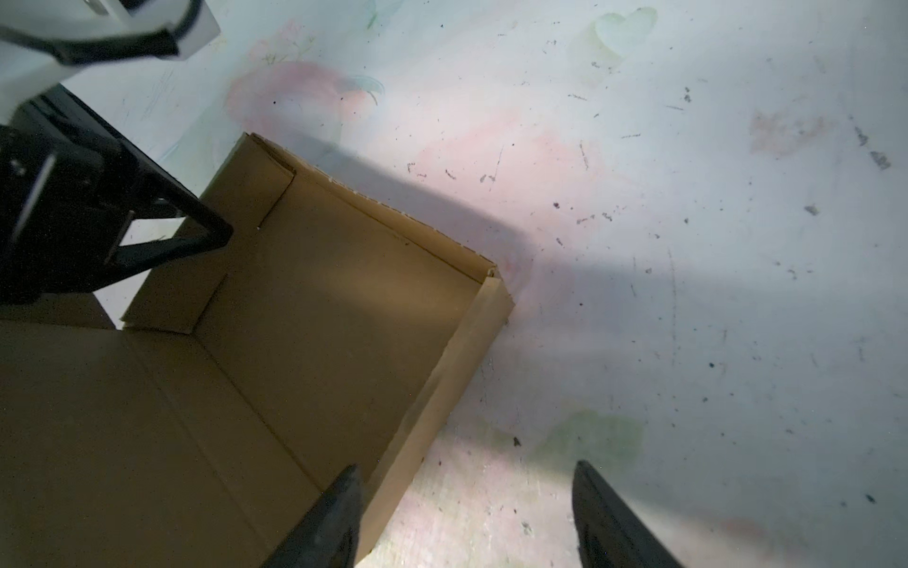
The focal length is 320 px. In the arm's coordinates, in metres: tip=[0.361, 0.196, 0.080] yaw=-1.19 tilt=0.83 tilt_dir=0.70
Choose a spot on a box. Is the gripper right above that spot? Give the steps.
Box: pixel (291, 361)
Spot straight below the gripper: (503, 452)
Gap right in the image: about -0.135 m
Gap up in the image: about 0.045 m
Image right, in the arm's axes = (cos(yaw), sin(yaw)) = (cos(-1.19), sin(-1.19)) = (0.372, -0.928)
Image up, in the arm's axes = (-sin(yaw), cos(yaw)) = (0.928, 0.372)
Move = gap right * image right + gap up * image up = -0.135 * (0.372, -0.928) + 0.045 * (0.928, 0.372) = (-0.008, 0.142) m
Target = tip + move = (0.361, 0.196) + (-0.008, 0.142) = (0.353, 0.338) m
Distance to move = sqrt((-0.008)^2 + 0.142^2) = 0.142 m
Lined up (within 0.02 m)? 0.142 >= 0.02, so no
